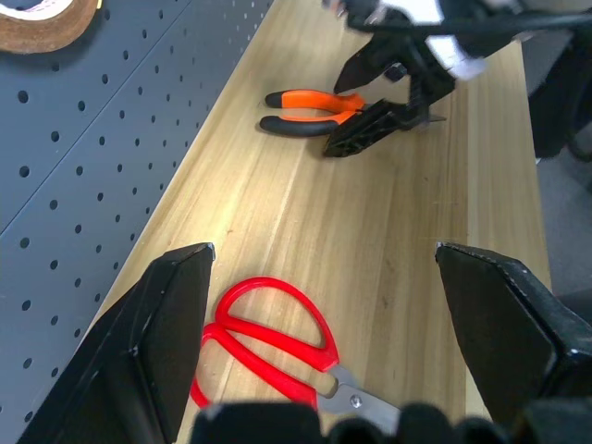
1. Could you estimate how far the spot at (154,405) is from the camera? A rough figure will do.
0.07 metres
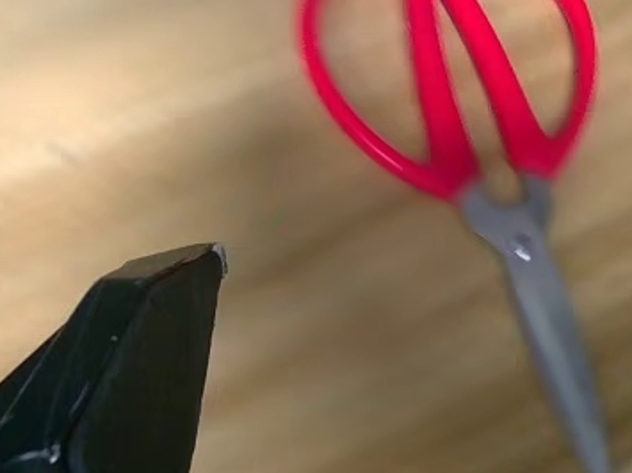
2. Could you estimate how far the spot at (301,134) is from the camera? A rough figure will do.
0.19 metres
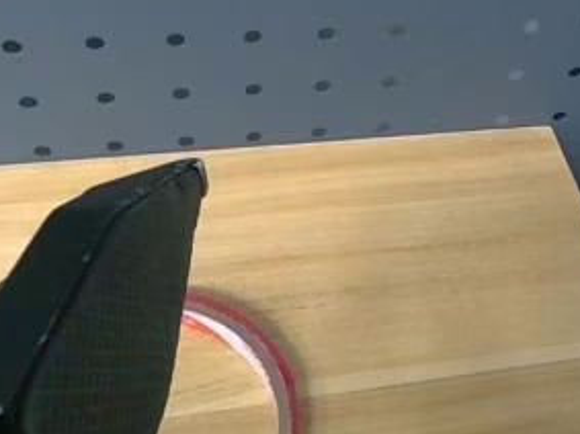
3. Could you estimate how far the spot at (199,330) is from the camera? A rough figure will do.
0.25 metres
